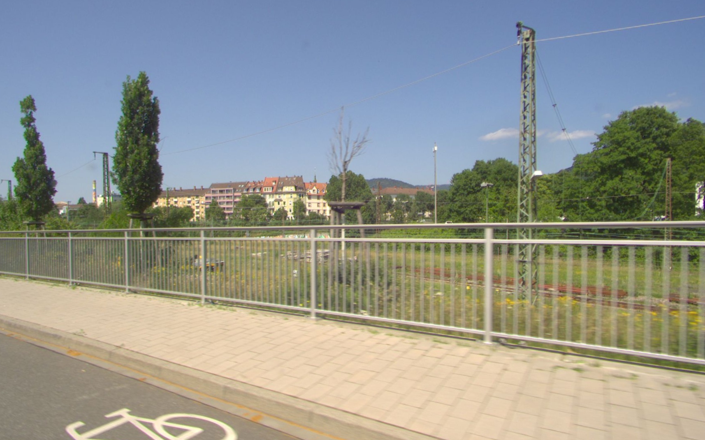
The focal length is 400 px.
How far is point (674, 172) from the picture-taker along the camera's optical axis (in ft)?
213

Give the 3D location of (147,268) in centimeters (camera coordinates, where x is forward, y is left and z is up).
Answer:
(975, 505, -116)

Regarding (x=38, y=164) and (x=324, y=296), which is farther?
(x=38, y=164)

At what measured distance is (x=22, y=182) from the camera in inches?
589

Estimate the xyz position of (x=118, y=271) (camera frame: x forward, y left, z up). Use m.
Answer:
(9.72, 5.74, -1.22)

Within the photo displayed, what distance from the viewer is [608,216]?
68.7 m

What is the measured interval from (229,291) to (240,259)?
1776 millimetres

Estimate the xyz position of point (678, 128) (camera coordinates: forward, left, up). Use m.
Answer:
(69.11, -54.17, 14.62)

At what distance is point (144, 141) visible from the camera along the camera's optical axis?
11.3 meters

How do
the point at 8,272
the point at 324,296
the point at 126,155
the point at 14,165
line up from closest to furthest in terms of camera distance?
the point at 324,296
the point at 126,155
the point at 8,272
the point at 14,165

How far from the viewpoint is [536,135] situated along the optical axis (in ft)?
59.7

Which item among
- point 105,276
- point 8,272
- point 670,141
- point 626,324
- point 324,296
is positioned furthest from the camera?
point 670,141

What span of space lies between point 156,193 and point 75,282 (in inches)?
125

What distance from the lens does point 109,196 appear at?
4719 centimetres

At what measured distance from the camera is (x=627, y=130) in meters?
70.7

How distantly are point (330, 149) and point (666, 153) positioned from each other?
270ft

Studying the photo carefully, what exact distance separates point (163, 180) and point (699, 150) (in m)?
78.2

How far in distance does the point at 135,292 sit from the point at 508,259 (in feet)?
24.5

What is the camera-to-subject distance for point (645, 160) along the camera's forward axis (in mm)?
70232

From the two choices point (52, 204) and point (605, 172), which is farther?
point (605, 172)

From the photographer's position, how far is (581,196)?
73.7 meters

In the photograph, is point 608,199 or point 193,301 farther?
point 608,199

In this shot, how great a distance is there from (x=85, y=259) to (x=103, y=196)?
141 feet
